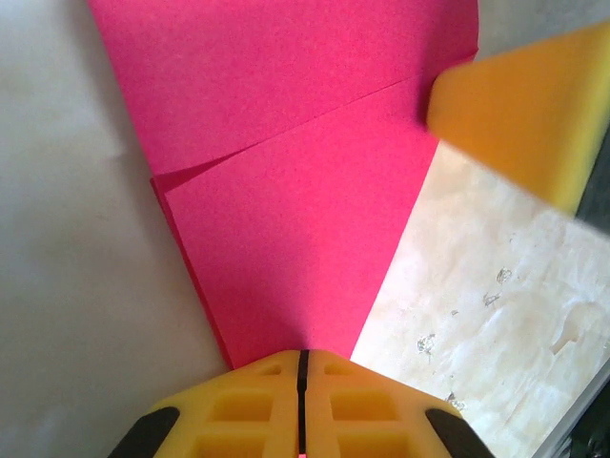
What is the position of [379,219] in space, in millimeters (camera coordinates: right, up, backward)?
(21, 3, -96)

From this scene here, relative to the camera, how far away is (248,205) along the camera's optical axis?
0.242 ft

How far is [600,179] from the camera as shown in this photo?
0.068 metres

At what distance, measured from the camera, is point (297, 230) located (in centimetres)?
8.2

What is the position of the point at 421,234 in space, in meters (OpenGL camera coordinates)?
(0.036, -0.001, -0.110)

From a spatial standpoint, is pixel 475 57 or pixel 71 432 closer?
pixel 71 432

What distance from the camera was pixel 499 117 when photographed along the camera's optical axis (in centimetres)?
7.8

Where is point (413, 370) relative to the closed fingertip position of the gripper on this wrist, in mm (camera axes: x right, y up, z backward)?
(38, -12, -31)

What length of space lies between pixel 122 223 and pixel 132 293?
0.043ft

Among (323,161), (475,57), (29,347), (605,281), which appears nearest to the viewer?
(29,347)

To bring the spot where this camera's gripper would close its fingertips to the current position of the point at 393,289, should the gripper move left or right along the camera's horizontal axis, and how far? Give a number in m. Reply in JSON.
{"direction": "right", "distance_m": 0.027}

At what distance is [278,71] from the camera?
0.231 feet

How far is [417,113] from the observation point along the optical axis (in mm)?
94

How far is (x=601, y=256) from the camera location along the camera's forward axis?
205 millimetres

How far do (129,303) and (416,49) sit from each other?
84 mm

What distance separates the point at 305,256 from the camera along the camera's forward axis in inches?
3.34

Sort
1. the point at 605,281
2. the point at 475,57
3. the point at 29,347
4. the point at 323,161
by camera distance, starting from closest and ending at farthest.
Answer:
the point at 29,347, the point at 323,161, the point at 475,57, the point at 605,281

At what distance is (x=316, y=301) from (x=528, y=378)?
0.157 m

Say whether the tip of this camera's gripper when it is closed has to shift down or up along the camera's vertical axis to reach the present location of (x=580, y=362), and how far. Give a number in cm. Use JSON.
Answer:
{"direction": "down", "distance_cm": 4.6}

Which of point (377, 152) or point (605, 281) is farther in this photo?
point (605, 281)

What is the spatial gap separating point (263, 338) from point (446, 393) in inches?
3.71

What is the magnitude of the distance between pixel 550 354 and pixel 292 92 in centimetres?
20.3

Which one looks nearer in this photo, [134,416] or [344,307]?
[134,416]

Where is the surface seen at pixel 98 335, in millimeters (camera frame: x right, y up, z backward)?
(-35, -18, -66)

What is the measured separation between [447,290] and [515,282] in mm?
48

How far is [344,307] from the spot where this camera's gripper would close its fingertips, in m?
0.019

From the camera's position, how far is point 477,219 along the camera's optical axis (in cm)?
12.5
